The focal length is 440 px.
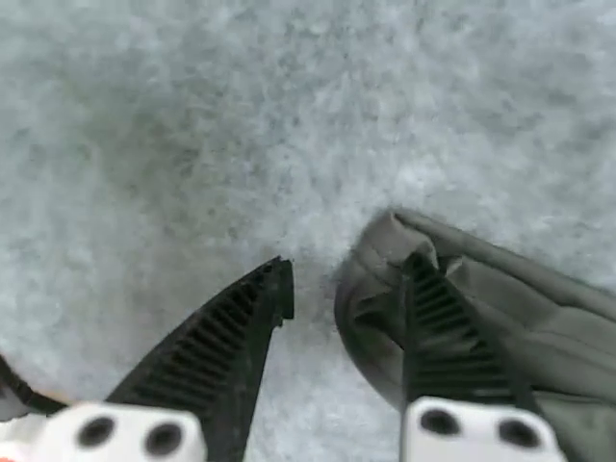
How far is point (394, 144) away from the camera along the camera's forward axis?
4.00 inches

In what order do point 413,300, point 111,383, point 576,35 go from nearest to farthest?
1. point 576,35
2. point 413,300
3. point 111,383

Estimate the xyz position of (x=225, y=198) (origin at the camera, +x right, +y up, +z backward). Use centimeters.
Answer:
(-2.1, 0.7, -11.8)

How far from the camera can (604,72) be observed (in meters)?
0.087

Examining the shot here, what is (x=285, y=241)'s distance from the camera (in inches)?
4.88

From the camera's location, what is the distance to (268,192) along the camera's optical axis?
4.51 inches

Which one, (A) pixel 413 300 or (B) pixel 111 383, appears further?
(B) pixel 111 383

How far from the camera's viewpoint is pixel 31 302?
0.530 ft

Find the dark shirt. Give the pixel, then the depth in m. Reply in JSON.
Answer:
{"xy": [481, 299], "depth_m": 0.122}

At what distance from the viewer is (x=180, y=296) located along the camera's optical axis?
0.146 metres

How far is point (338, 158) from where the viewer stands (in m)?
0.106

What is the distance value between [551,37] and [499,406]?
7.0cm

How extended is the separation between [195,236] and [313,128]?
0.163 feet

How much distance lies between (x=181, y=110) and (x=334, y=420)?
0.136m

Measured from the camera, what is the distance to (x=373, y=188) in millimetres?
109

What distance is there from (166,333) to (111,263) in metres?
0.035

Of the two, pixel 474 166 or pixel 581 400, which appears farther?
pixel 581 400

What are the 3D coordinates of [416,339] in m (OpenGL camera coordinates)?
(0.025, -0.025, -0.097)
